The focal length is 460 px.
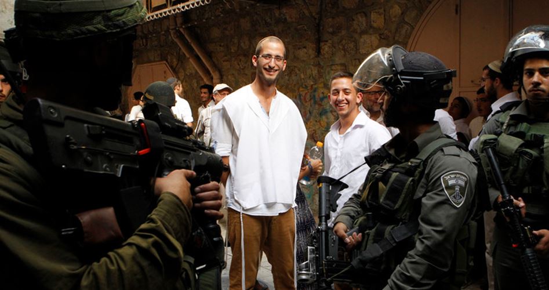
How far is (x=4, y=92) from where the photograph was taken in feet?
9.48

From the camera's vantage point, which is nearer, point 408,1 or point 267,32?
point 408,1

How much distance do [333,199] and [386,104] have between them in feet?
2.25

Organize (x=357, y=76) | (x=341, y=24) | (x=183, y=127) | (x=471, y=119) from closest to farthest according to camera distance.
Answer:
1. (x=183, y=127)
2. (x=357, y=76)
3. (x=471, y=119)
4. (x=341, y=24)

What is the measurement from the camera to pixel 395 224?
2270 millimetres

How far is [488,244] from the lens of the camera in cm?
434

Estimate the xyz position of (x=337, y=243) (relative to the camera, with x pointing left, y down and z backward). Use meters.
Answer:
(-0.36, 0.56, -2.61)

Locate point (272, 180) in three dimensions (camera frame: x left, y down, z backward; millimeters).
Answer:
(19, 288, -3754)

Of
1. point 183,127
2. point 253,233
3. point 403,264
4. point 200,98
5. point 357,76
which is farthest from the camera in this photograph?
point 200,98

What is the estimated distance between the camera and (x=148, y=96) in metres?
4.92

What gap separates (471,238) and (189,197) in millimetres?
1440

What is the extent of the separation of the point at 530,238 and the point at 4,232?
2.70m

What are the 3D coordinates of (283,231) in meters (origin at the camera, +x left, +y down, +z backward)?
(-0.08, 0.72, -3.84)

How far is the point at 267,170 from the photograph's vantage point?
3.75m

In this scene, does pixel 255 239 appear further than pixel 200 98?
No

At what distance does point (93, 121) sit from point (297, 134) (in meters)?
2.85

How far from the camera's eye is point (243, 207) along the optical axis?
12.1ft

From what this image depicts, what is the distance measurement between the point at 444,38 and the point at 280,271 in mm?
4280

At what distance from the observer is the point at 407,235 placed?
85.2 inches

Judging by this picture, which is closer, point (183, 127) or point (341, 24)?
point (183, 127)

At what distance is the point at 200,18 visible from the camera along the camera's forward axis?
408 inches

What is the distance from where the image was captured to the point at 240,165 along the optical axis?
147 inches

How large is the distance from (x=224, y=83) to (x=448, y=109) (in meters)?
5.16
